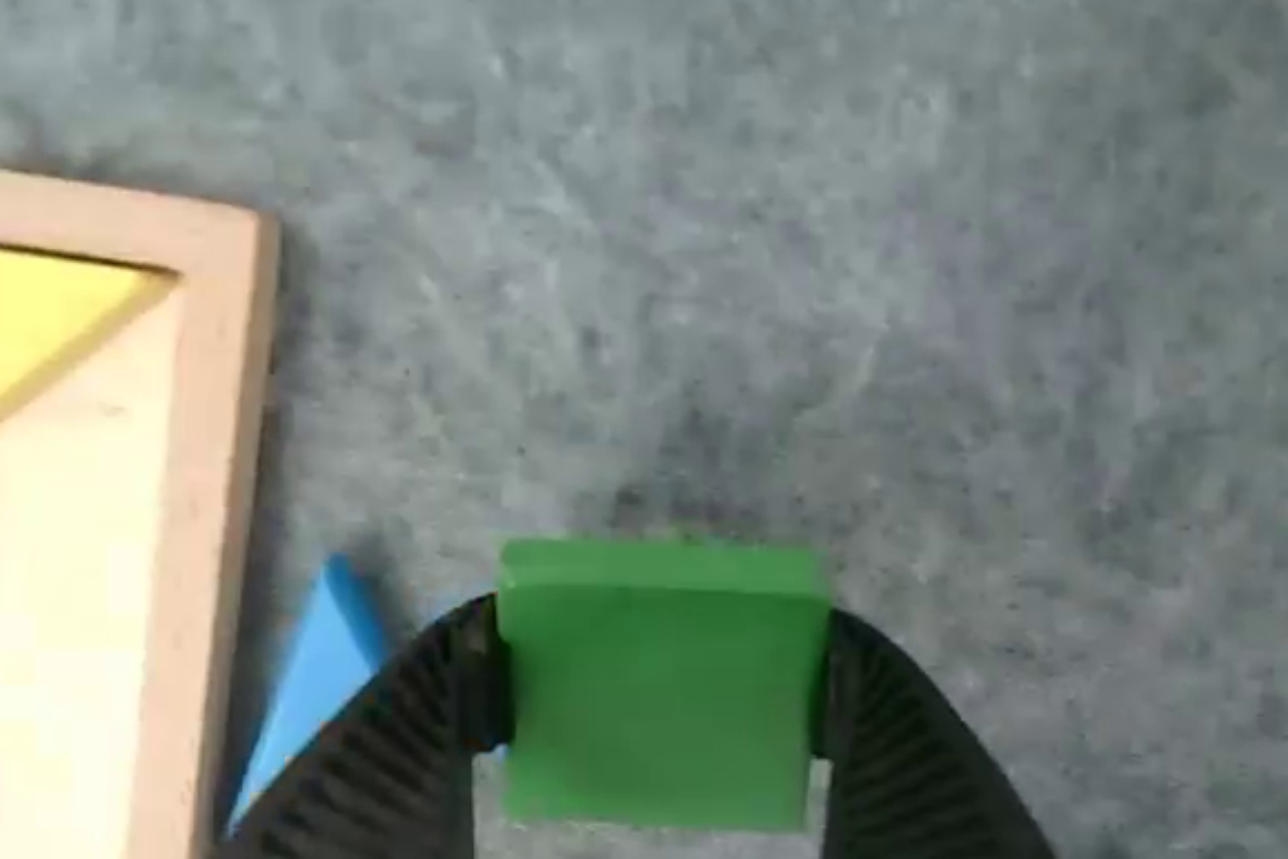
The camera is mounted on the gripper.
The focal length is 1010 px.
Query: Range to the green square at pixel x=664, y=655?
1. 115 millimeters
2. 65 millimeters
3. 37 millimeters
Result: 1. 115 millimeters
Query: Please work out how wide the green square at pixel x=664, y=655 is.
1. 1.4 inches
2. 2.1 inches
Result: 1. 1.4 inches
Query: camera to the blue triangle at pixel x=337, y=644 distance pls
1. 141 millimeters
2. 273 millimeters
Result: 1. 141 millimeters
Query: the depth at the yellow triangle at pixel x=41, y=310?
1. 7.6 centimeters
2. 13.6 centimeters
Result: 2. 13.6 centimeters
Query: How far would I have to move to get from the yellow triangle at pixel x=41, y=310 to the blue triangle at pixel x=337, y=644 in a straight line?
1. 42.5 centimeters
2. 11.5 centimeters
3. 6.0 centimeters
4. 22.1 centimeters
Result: 3. 6.0 centimeters
